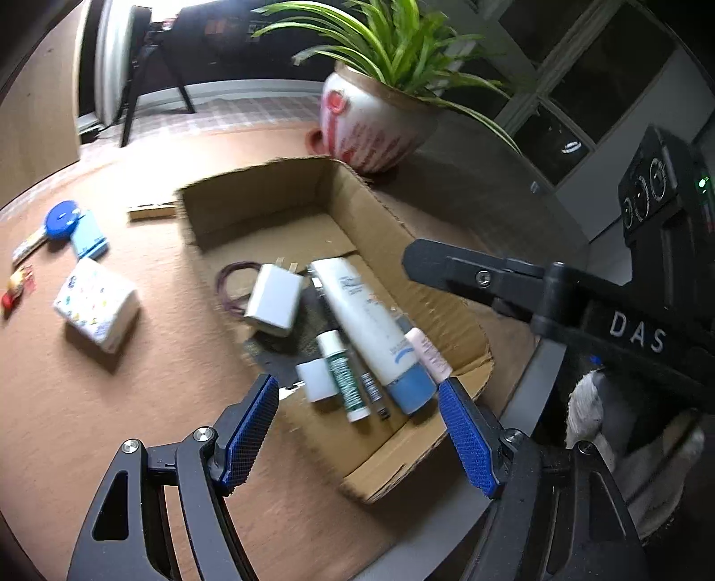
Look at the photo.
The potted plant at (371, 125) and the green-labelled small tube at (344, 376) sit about 27.1 centimetres from each other.
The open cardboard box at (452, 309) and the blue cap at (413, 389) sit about 8.4 centimetres from each other.
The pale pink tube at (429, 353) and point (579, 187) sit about 149.9 centimetres from each other.
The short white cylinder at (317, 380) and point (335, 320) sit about 6.1 centimetres from each other.
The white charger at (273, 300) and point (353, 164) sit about 24.1 centimetres from each other.
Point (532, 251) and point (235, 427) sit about 63.8 centimetres from each other.
